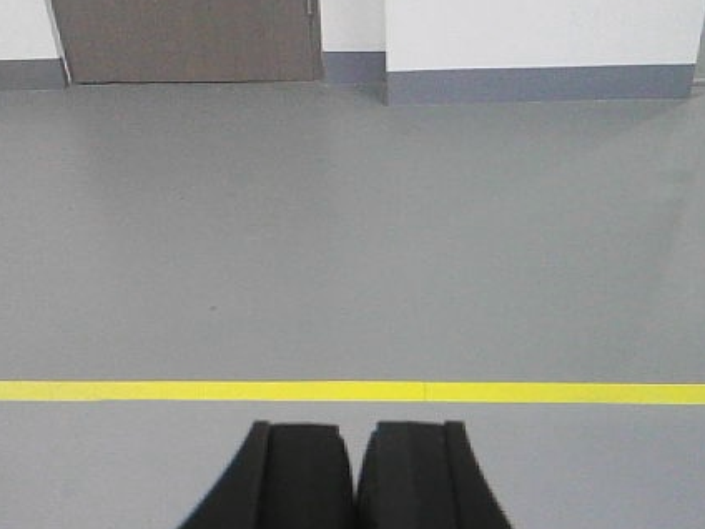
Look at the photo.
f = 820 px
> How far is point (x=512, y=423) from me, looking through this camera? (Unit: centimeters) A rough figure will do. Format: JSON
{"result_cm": 139}
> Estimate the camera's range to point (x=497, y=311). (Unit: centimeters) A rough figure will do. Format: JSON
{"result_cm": 167}
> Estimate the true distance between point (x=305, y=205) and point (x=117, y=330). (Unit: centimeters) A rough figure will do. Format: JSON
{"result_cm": 63}
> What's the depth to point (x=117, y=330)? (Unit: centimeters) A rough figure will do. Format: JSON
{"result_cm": 170}
